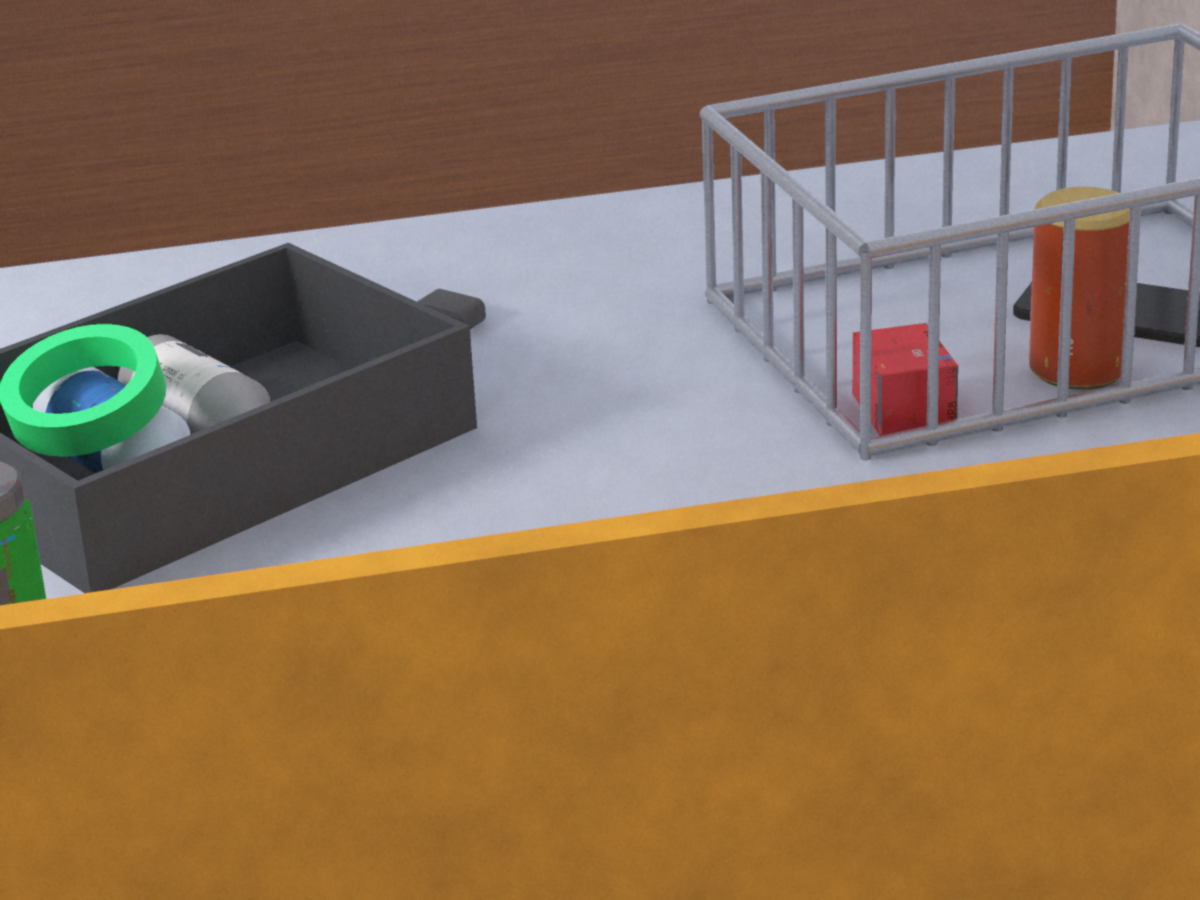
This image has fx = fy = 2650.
what depth is the can seen at (1088, 293) at
(Unit: feet)
5.7 feet

what is distance between the box seen at (904, 378) and pixel (95, 517)
(Unit: feet)
1.7 feet

Out of pixel (1028, 197) and the box seen at (904, 378), which one is the farther away?
Pixel (1028, 197)

Is pixel (813, 111) nearer to the point the photo was taken from than pixel (109, 410)?
No

